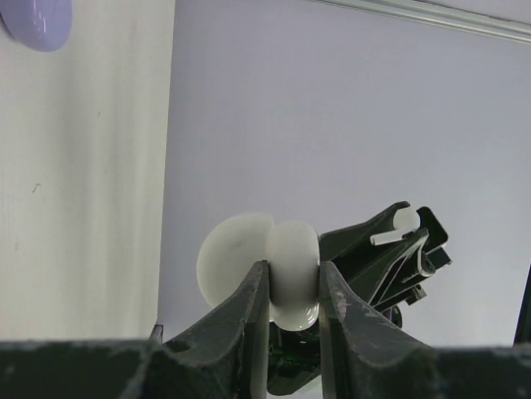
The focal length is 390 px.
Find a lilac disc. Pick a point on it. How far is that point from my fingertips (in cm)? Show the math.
Where the fingertips would meet: pixel (294, 266), depth ≈ 14.9 cm
Lilac disc: pixel (33, 11), depth ≈ 17.9 cm
Forward = object depth - fingertip depth = 17.9 - 14.9 = 3.0 cm
Right of the fingertips ≈ -12.3 cm
Down from the fingertips ≈ -11.6 cm
Total distance = √(forward² + right² + down²) = √(3.0² + (-12.3)² + (-11.6)²) = 17.2 cm
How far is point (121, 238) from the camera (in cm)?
43.6
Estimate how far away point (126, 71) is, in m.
0.401
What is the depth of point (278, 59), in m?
0.785
